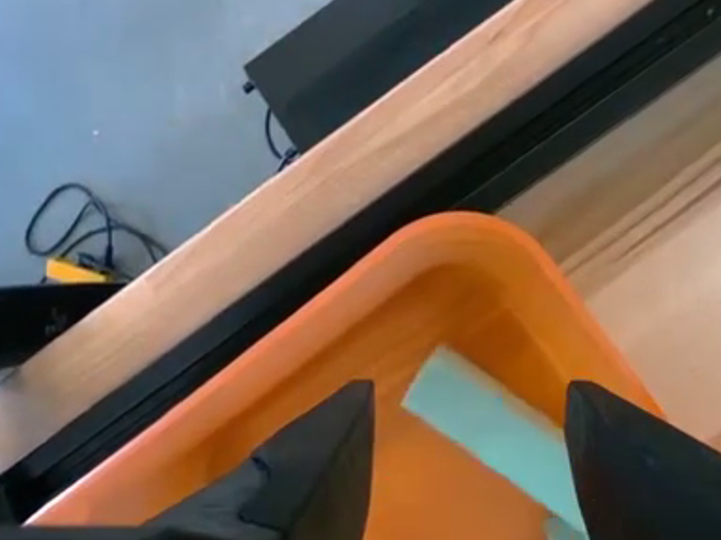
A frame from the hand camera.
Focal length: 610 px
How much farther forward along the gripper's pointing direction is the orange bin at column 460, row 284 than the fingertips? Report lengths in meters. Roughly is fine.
Approx. 0.07 m.

